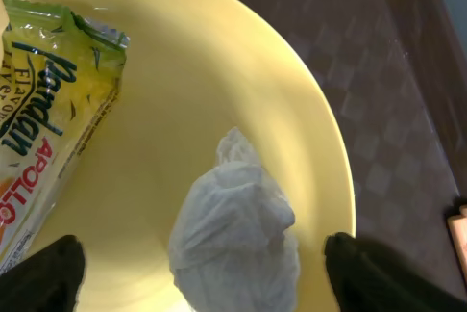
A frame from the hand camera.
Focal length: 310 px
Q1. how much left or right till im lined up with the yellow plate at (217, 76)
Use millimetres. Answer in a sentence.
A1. Taken left-right from the claw, the yellow plate is located 7 millimetres to the right.

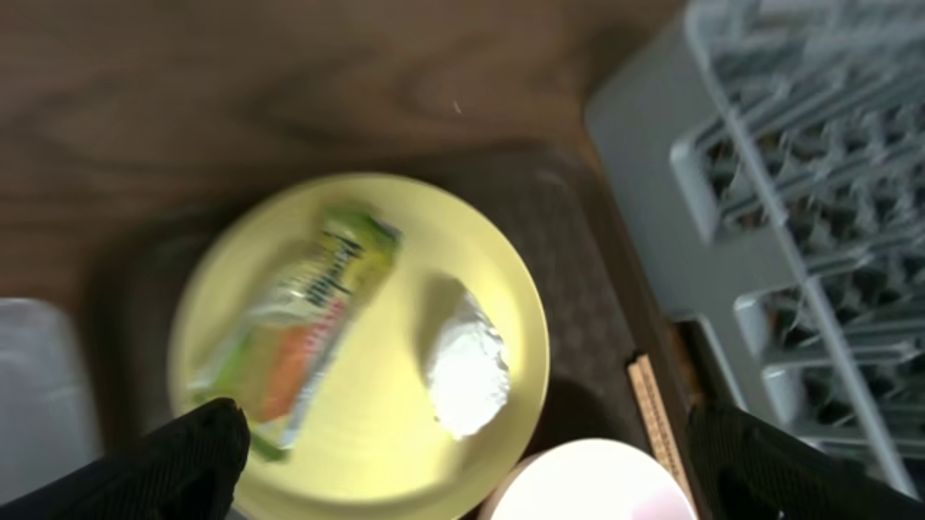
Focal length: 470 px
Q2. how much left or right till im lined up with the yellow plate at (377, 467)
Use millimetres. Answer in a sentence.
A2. Taken left-right from the claw, the yellow plate is located 44 millimetres to the left.

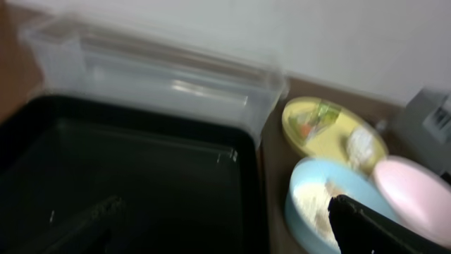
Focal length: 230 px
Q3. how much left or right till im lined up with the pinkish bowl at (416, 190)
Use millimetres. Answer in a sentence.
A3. Taken left-right from the claw, the pinkish bowl is located 265 millimetres to the right.

